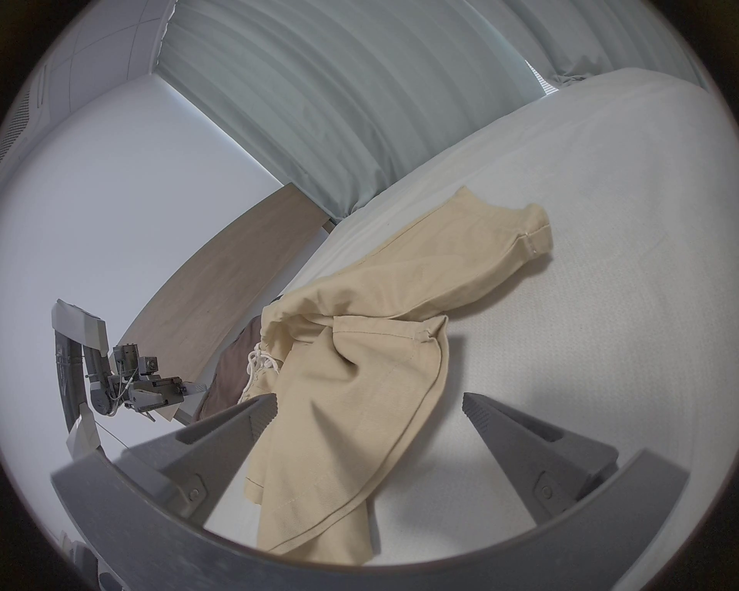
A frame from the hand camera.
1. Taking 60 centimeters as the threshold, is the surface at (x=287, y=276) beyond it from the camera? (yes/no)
yes
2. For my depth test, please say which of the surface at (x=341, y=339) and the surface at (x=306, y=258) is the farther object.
surface at (x=306, y=258)
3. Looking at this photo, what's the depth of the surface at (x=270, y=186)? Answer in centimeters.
119.7
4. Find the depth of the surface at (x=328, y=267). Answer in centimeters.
56.0
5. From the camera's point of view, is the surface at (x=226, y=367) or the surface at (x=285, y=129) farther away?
surface at (x=285, y=129)
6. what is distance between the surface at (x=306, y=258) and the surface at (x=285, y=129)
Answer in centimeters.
84.2
